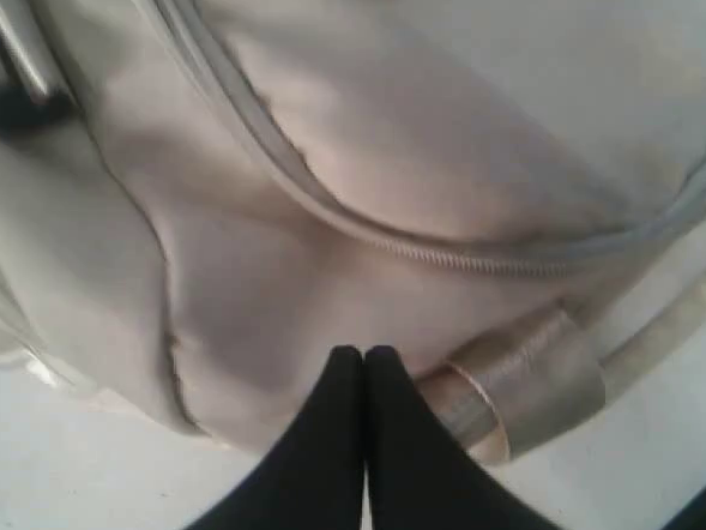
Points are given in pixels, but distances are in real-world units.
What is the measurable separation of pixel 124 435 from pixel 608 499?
0.254m

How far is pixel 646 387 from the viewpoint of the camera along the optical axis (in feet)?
1.103

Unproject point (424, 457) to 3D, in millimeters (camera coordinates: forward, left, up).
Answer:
(79, -9, -25)

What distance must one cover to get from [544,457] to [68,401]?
250 mm

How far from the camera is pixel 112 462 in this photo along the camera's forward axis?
30.4 centimetres

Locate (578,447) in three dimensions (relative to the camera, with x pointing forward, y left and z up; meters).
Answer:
(0.327, -0.122, -0.098)

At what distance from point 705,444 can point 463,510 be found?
331 millimetres

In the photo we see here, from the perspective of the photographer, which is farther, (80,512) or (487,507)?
(80,512)

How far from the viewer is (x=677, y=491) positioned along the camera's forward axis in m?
0.328

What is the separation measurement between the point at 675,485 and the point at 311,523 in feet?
1.090

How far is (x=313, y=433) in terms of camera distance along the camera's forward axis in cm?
8.5

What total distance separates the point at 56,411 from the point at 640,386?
1.022ft

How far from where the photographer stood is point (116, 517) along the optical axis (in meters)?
0.299

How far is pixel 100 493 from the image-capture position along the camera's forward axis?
30.1 centimetres

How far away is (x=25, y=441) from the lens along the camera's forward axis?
0.303 m

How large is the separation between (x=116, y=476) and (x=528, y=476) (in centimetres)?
21.2

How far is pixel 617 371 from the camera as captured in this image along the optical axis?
0.336m

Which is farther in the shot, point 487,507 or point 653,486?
point 653,486

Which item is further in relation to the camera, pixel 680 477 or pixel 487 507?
pixel 680 477

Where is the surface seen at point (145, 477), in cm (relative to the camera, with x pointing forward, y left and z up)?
(30.3, 10.3, -10.6)

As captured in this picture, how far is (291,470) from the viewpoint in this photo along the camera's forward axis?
0.076 metres
